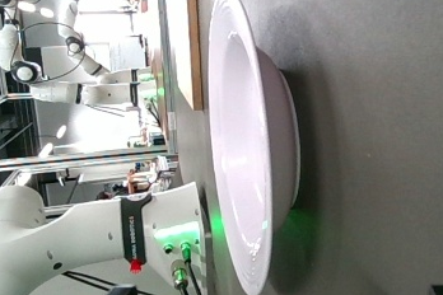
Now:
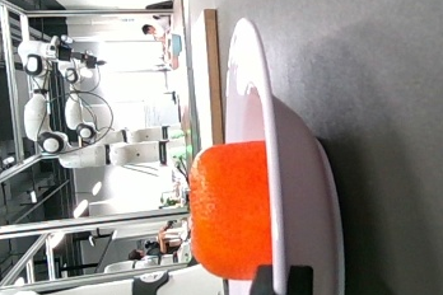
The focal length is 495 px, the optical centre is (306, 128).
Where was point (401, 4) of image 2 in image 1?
out of view
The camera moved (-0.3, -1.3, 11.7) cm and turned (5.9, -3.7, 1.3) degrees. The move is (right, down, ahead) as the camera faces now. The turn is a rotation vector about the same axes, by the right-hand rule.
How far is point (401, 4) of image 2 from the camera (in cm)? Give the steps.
Match in image 1: out of view, so can't triangulate
Estimated depth ~ 14.3 cm
